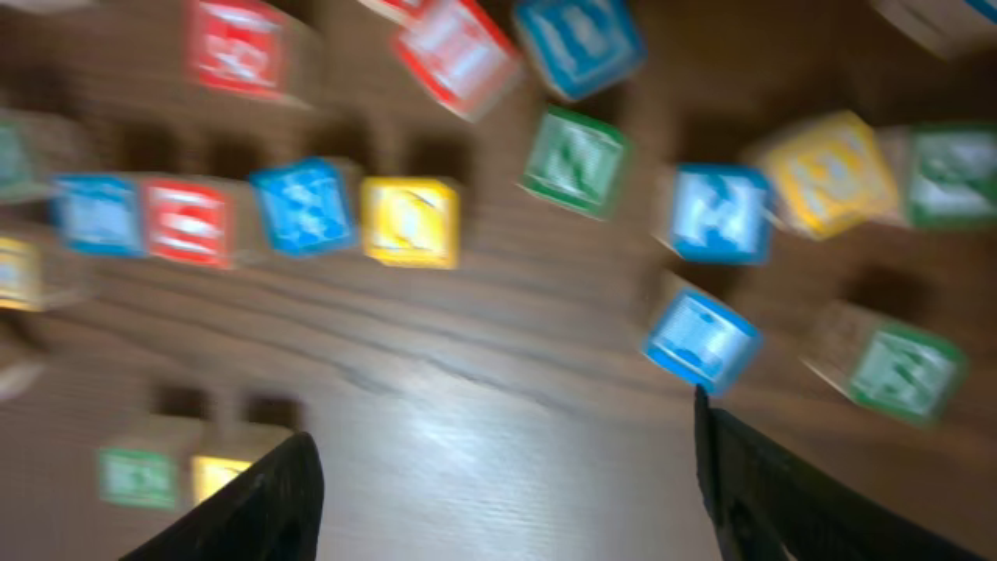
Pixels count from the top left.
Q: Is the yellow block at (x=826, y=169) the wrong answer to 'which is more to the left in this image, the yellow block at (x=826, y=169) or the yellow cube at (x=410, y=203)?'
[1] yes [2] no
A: 1
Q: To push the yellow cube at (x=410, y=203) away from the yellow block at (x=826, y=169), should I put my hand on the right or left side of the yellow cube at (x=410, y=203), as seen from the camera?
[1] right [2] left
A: 1
